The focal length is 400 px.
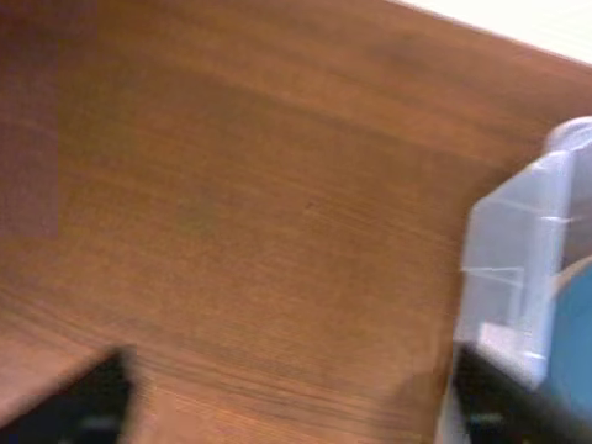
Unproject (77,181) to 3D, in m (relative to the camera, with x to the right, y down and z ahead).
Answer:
(-0.196, -0.036, 0.357)

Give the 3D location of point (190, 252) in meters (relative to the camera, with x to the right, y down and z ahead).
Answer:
(-0.093, 0.027, 0.352)

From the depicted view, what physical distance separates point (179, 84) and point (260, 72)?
3.12 inches

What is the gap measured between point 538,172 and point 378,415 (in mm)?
229

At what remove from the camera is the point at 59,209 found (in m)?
0.351

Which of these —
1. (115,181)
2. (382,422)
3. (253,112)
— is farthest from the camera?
(253,112)

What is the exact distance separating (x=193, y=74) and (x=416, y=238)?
26.4 cm

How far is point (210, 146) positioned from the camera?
0.373m

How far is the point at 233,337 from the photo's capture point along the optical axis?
0.341m

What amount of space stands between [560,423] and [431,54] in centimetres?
41.8

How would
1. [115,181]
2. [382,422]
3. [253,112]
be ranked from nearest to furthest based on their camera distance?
[382,422]
[115,181]
[253,112]

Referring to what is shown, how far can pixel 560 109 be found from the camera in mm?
410

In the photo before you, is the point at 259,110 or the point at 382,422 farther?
the point at 259,110

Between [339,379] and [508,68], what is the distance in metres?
0.355

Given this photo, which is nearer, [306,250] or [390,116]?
[306,250]

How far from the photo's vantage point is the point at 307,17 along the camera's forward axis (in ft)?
1.339

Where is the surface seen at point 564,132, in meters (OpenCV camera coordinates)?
(0.172, -0.057, 0.254)

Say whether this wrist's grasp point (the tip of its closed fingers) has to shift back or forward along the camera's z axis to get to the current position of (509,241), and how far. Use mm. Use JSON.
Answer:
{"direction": "forward", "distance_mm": 186}

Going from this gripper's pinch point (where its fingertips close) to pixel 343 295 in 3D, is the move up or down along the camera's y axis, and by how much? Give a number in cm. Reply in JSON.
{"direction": "down", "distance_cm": 3.1}

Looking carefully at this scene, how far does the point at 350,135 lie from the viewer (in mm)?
386

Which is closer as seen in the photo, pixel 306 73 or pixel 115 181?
pixel 115 181

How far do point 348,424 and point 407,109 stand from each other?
11.66 inches

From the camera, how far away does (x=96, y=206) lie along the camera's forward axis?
1.161 feet

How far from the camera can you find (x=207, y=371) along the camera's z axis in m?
0.334

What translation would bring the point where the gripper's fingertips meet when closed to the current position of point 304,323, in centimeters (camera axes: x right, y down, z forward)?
(0.8, 5.4, 25.2)

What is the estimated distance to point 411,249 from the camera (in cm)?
36.8

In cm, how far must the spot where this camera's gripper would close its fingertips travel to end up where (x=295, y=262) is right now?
26.2
